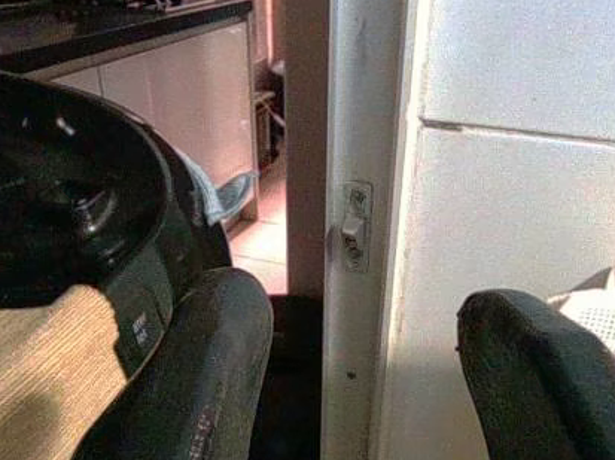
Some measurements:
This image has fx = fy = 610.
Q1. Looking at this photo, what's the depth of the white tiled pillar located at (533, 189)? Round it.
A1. It's 14 inches away.

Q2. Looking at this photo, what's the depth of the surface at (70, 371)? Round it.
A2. It's 8 inches away.

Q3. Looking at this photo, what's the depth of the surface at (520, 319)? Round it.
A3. It's 3 inches away.

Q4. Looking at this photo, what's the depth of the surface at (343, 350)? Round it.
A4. It's 17 inches away.

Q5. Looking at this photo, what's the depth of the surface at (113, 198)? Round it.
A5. It's 12 inches away.

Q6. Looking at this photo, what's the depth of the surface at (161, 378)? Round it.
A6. It's 3 inches away.

